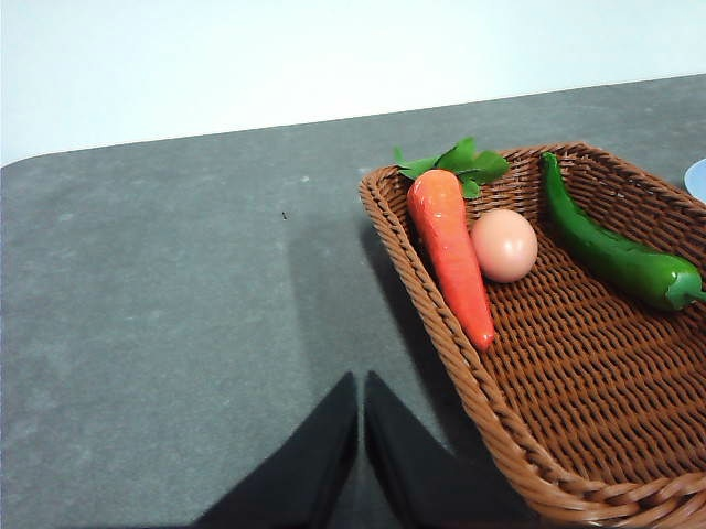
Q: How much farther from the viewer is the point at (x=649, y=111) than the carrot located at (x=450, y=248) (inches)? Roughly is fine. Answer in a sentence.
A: The point at (x=649, y=111) is farther from the camera than the carrot located at (x=450, y=248) by 13 in.
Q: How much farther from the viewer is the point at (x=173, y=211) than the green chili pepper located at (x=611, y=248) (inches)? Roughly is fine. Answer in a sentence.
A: The point at (x=173, y=211) is farther from the camera than the green chili pepper located at (x=611, y=248) by 7 in.
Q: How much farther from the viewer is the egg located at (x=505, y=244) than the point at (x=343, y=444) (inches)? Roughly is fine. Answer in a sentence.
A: The egg located at (x=505, y=244) is farther from the camera than the point at (x=343, y=444) by 9 in.
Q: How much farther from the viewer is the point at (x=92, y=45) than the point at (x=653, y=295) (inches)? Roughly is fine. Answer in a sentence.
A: The point at (x=92, y=45) is farther from the camera than the point at (x=653, y=295) by 13 in.
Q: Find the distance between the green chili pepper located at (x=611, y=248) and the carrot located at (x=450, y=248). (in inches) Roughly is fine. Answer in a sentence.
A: Going straight from the green chili pepper located at (x=611, y=248) to the carrot located at (x=450, y=248) covers 4 in.
